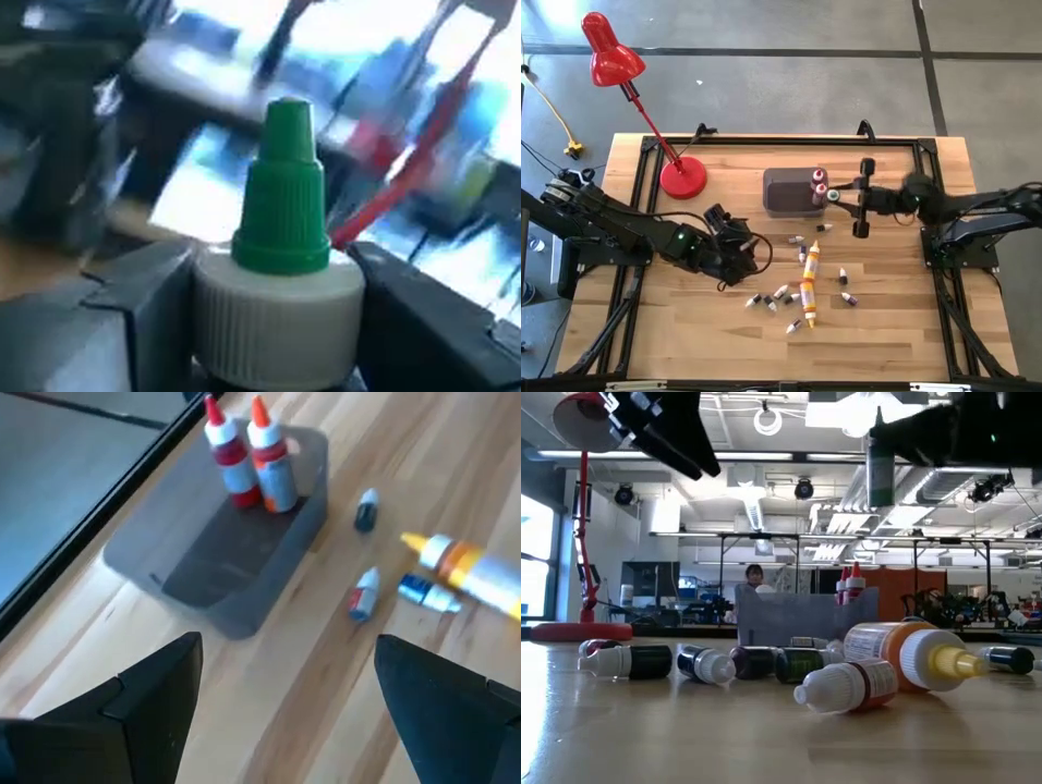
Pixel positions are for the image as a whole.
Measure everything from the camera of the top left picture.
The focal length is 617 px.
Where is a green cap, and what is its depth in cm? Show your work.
Position in the image: (278, 212)
Edges: (281, 99), (281, 274)
Size in the image = 274 − 99 = 175 px
Physical size ≈ 2.6 cm
Distance = focal length × physical size ÷ size in the image = 617 × 2.6 ÷ 175 = 9.2 cm
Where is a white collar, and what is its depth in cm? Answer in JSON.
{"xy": [278, 328], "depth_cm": 8.5}
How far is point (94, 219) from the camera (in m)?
0.70
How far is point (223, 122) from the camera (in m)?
1.06
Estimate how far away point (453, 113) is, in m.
0.67
